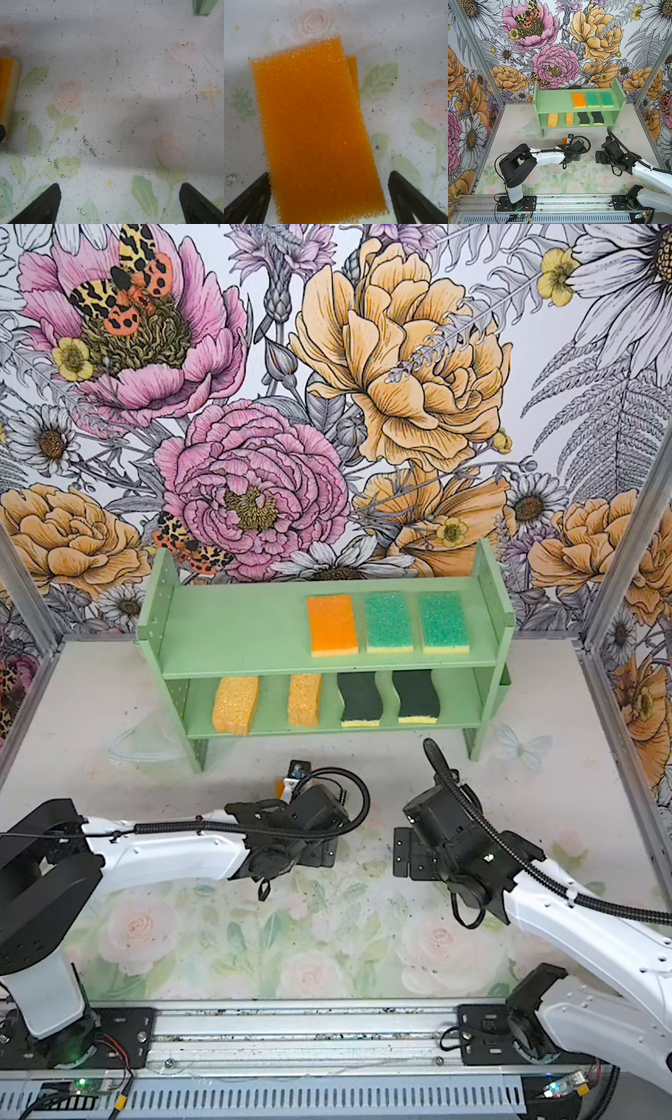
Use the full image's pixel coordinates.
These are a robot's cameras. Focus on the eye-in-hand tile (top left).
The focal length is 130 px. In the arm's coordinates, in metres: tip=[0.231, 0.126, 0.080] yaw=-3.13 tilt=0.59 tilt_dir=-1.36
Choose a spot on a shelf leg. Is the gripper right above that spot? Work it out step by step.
Shelf leg: at (202, 7)
Going straight down, the gripper lands at: (126, 165)
Error right in the image ≈ 0.099 m
Error up in the image ≈ 0.189 m
Image right, in the arm's axes = (cos(yaw), sin(yaw)) = (cos(-3.13), sin(-3.13)) = (-1.000, -0.012)
Image up, in the arm's axes = (-sin(yaw), cos(yaw)) = (0.012, -1.000)
Move = error right × image right + error up × image up = 0.099 × (-1.000, -0.012) + 0.189 × (0.012, -1.000) = (-0.097, -0.190) m
Target = tip + move = (0.231, 0.126) + (-0.097, -0.190) = (0.134, -0.064) m
Distance to move = √((-0.097)² + (-0.190)²) = 0.213 m
Lined up (within 0.02 m)? 0.213 ≥ 0.02, so no
